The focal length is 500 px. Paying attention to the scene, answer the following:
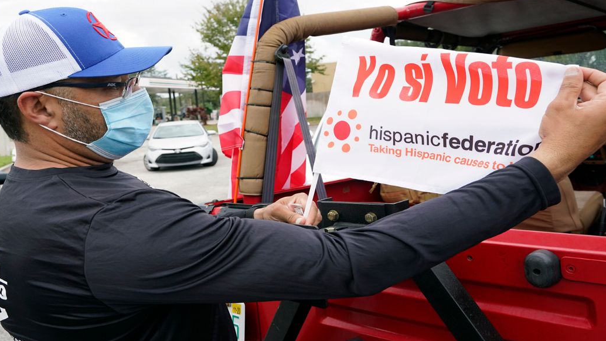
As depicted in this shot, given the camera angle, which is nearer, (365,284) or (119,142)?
(365,284)

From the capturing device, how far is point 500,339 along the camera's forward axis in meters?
1.43

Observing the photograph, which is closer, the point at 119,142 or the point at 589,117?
the point at 589,117

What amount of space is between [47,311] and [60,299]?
0.07 m

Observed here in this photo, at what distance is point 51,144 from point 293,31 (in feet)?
4.73

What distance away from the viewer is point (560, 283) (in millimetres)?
1373

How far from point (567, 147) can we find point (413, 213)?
1.36ft

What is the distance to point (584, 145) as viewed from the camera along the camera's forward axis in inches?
46.8

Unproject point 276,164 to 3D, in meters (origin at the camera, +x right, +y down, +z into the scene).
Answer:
(-0.14, -0.03, 2.65)

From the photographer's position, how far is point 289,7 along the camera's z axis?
2.95 meters

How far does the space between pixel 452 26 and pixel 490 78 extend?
246 cm

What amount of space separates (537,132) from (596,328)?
555mm

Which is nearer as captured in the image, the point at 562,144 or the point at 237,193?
the point at 562,144

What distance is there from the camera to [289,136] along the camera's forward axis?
3028 millimetres

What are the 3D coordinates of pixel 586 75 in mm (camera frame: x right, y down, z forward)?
(749, -252, 1287)

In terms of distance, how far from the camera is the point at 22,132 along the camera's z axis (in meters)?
1.51

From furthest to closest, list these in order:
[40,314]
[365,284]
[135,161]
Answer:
[135,161] → [40,314] → [365,284]

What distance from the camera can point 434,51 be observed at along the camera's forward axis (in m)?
1.52

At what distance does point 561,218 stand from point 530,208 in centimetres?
155

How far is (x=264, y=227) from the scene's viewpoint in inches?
49.4

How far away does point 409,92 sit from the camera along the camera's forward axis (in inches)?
60.8

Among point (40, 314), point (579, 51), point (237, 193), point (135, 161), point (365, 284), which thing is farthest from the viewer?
point (135, 161)

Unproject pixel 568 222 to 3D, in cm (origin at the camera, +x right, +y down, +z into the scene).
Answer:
(138, 27, 254)
